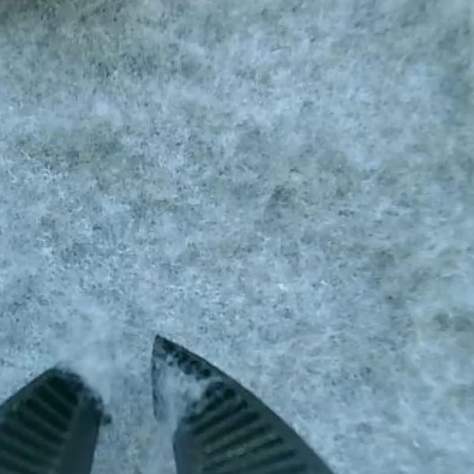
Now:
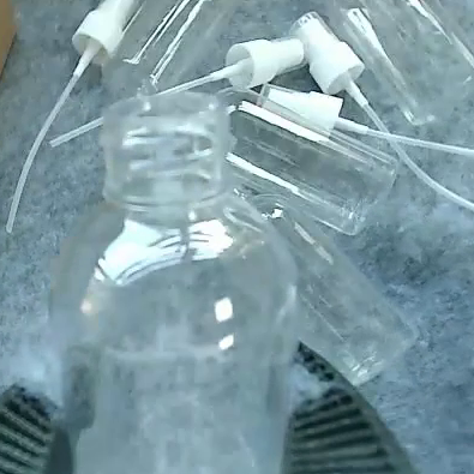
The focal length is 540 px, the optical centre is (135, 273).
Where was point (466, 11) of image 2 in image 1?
out of view
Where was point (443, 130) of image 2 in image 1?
out of view
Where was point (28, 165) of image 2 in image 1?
out of view
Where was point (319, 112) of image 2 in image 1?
out of view
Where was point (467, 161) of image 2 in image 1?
out of view
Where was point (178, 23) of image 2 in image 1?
out of view
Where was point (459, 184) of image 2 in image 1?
out of view
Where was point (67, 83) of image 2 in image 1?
out of view
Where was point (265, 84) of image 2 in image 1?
out of view
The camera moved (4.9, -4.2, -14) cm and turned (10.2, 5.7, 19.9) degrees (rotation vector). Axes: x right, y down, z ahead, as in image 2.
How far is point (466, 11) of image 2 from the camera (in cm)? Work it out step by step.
Same point in image 1: out of view, so can't triangulate
Estimated depth: about 29.5 cm
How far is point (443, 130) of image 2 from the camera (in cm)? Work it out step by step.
Same point in image 1: out of view, so can't triangulate
Estimated depth: about 28.4 cm
